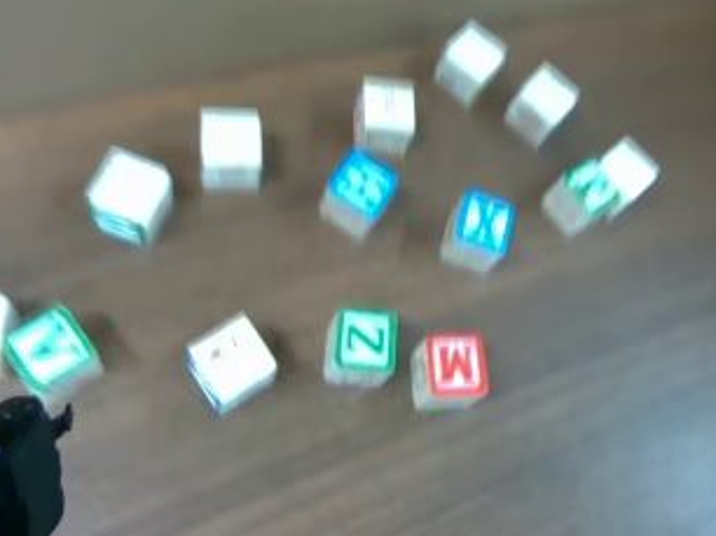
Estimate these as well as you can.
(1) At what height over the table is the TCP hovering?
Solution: about 0.292 meters
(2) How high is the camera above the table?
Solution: about 0.388 meters
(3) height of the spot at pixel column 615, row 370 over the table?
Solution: about 0.000 meters
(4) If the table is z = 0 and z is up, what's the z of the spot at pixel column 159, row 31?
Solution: about 0.048 meters
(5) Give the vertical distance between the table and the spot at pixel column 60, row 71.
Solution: about 0.028 meters
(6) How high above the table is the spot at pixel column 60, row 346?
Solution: about 0.030 meters
